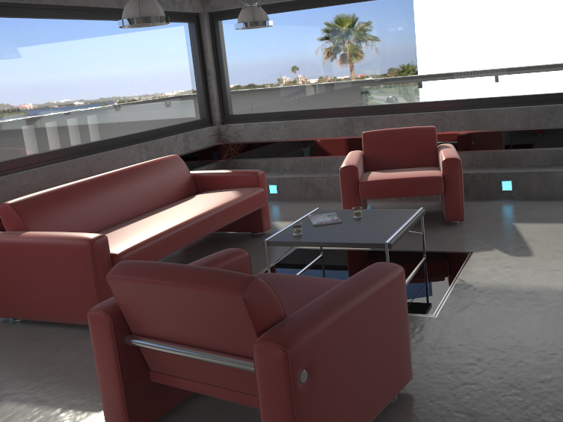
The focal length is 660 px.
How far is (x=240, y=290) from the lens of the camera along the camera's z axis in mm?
2565

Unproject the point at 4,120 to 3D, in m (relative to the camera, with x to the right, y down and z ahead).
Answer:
(-2.48, -0.81, 6.05)

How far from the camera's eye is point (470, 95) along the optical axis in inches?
302

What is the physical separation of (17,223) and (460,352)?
10.9 ft

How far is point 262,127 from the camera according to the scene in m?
8.73

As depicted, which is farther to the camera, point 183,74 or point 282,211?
point 183,74

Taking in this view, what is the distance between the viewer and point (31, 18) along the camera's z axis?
20.7ft

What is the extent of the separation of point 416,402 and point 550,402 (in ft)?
2.05

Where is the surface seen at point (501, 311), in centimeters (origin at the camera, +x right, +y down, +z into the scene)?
(141, 64, 422)

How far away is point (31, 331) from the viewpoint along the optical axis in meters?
4.82

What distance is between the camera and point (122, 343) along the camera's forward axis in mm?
3114

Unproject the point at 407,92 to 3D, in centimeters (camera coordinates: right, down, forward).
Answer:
(153, -145, 798)

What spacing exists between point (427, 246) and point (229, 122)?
4.13 meters

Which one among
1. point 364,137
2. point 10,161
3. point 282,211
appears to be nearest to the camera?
point 10,161

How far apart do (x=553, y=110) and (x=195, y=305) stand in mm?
5715

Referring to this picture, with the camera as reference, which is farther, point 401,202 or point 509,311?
point 401,202

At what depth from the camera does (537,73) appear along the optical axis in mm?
7288

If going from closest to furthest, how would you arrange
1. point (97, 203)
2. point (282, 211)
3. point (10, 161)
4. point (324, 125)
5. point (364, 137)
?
point (97, 203) → point (10, 161) → point (364, 137) → point (282, 211) → point (324, 125)

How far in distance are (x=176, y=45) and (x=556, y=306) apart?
5.88 metres

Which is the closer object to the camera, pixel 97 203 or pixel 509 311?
pixel 509 311

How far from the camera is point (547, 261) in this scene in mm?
5059

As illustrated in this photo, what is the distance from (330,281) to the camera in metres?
3.57

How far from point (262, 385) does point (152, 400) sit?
928mm
